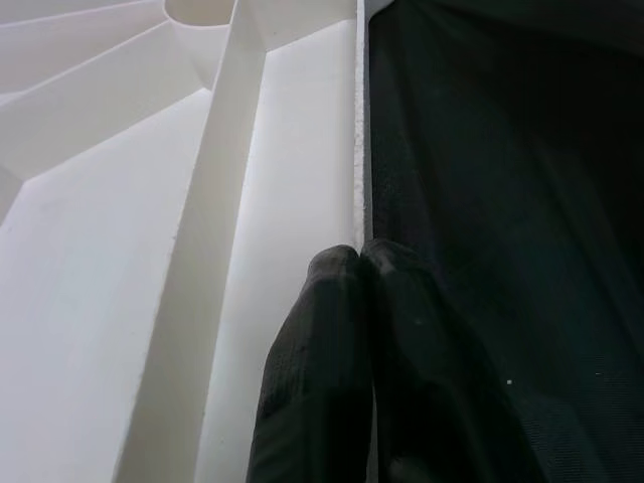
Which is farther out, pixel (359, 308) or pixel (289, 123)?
Pixel (289, 123)
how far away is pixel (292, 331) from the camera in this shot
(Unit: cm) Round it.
Roughly 7 cm
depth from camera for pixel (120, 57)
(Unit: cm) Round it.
Roughly 22 cm
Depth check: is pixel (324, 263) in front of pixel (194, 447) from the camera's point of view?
Yes
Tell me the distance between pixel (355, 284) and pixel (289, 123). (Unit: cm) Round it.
Roughly 14 cm
